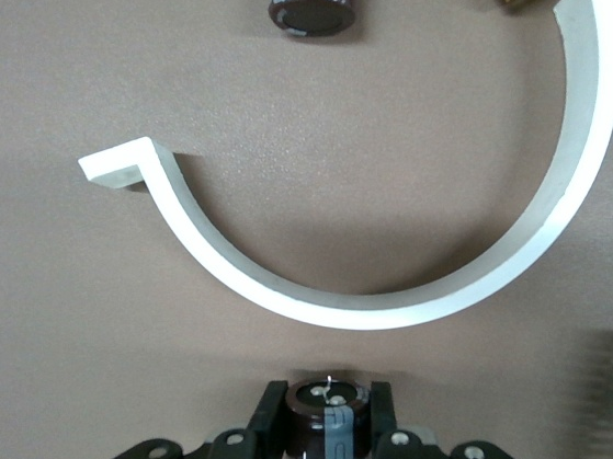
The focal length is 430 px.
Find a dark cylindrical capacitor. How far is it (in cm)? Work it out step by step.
Position in the image: (303, 14)
Endpoints: (270, 14), (354, 14)
Size in pixels = 354 - 270 = 84 px
Physical size: about 2.8 cm
Distance = focal length * physical size / size in pixels = 430 * 2.8 / 84 = 14.3 cm
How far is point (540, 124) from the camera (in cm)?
15.8
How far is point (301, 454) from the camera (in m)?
0.135
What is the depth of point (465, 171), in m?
0.161
